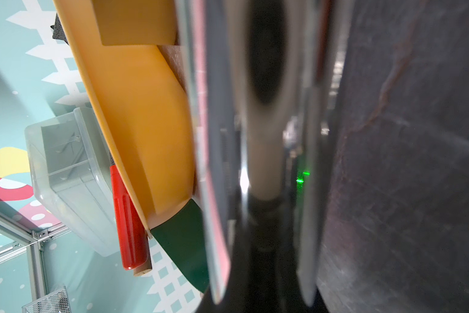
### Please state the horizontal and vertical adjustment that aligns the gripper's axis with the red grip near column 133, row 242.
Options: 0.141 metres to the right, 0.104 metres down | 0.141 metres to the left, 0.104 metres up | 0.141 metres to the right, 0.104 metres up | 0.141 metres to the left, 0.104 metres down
0.141 metres to the left, 0.104 metres down

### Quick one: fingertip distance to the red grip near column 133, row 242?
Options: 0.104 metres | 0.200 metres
0.200 metres

